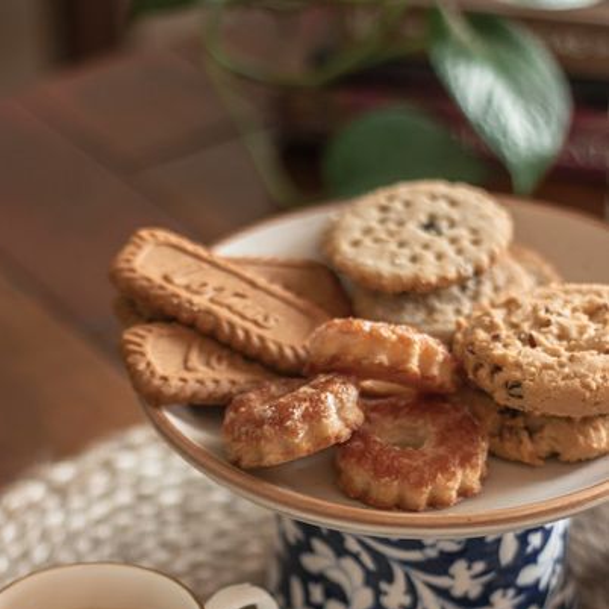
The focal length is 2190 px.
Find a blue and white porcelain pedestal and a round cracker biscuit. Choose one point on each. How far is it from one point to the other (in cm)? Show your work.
Blue and white porcelain pedestal: at (423, 608), depth ≈ 81.0 cm
Round cracker biscuit: at (418, 235), depth ≈ 83.4 cm
Gap in the image plane ≈ 14.1 cm
Depth gap = 83.4 - 81.0 = 2.4 cm
Straight-line distance = √(gap in the image plane² + depth gap²) = √(14.1² + 2.4²) = 14.3 cm
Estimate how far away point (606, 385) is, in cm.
75.1
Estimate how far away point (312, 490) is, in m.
0.767
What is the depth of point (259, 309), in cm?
81.1
